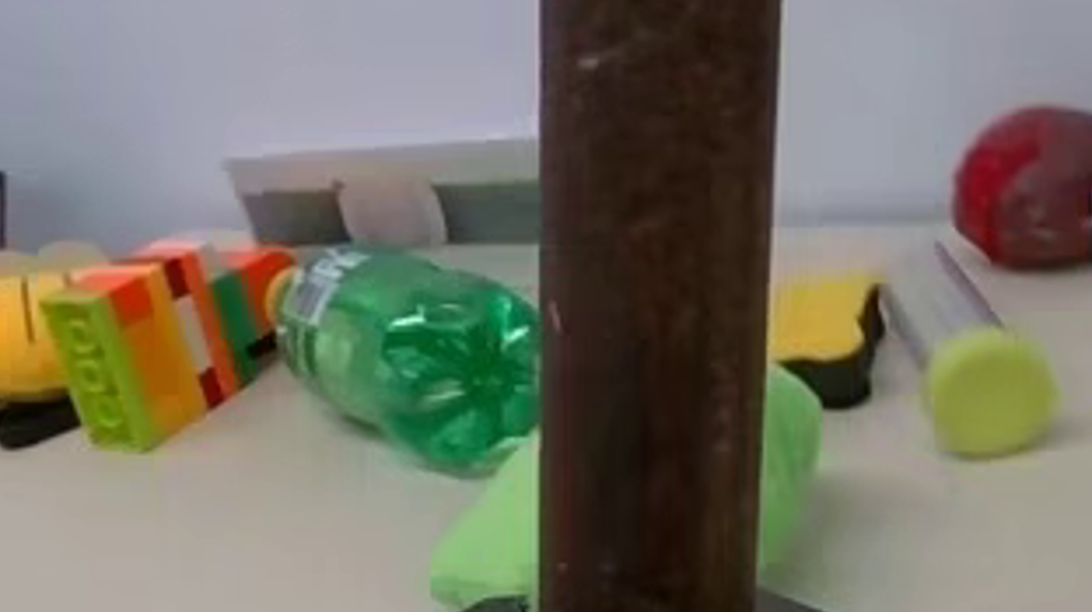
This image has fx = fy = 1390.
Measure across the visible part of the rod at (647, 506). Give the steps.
Actual size ≈ 1.2 cm
Edge pixels: (542, 505), (756, 508)
Size in pixels = √((756 − 542)² + (508 − 505)²) = 214 px
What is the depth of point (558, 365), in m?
0.075
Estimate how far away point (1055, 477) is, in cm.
36.9
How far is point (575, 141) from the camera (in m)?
0.072
